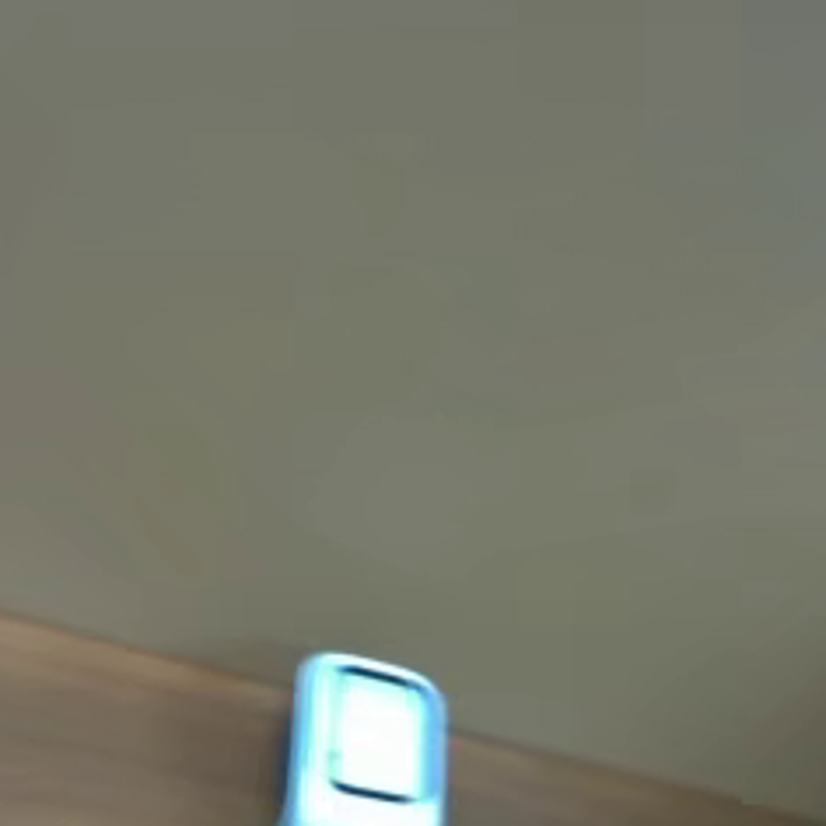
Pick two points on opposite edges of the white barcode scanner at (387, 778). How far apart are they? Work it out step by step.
True span ≈ 9.4 cm
Edges: (293, 763), (442, 788)
Span in the image = sqrt((442 - 293)^2 + (788 - 763)^2) = 151 px
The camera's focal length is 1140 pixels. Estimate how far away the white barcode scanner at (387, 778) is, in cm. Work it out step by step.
Depth = focal length * true span / span in the image = 1140 * 9.4 / 151 = 71.0 cm
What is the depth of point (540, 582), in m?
0.767
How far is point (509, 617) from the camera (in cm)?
78.3
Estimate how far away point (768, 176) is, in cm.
59.2
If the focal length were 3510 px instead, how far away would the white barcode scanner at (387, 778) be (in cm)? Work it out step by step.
Depth = focal length * true span / span in the image = 3510 * 9.4 / 151 = 218.5 cm
